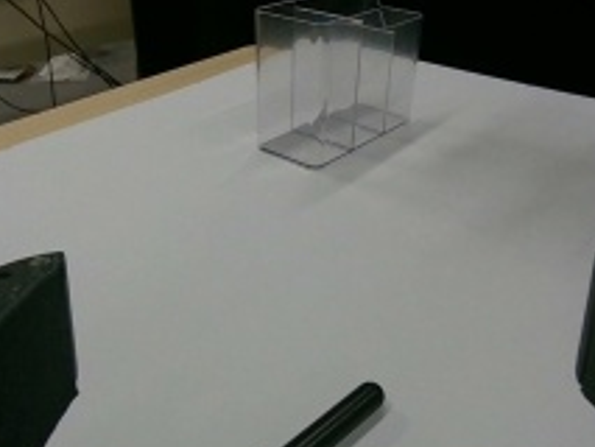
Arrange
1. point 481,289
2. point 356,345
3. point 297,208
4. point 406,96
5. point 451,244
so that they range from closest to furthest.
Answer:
1. point 356,345
2. point 481,289
3. point 451,244
4. point 297,208
5. point 406,96

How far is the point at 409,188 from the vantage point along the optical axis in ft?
1.357

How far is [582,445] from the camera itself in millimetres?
238

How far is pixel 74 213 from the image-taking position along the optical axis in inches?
14.82

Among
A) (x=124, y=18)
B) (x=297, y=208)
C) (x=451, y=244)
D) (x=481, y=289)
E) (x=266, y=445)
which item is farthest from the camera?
(x=124, y=18)

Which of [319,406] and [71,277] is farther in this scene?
[71,277]

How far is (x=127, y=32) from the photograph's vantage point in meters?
1.825

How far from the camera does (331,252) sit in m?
0.347

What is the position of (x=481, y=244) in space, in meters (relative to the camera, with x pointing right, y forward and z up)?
(0.107, 0.356, -0.012)

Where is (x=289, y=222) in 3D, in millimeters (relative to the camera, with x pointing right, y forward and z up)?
(-5, 373, 1)

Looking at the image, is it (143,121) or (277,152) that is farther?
(143,121)

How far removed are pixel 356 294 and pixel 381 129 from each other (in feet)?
0.657

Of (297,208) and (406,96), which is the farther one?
(406,96)

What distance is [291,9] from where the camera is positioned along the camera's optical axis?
0.426 m

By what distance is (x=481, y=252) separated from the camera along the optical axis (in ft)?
1.150

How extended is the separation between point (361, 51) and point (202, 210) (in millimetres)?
155

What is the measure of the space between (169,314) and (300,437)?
0.335ft

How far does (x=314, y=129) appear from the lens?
424mm

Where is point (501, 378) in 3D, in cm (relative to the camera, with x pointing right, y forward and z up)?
(8.9, 26.7, -6.8)

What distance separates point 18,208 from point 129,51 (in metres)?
1.675

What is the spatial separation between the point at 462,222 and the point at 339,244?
82 millimetres

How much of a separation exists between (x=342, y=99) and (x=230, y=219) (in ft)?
0.398

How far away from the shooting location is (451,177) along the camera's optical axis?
428mm
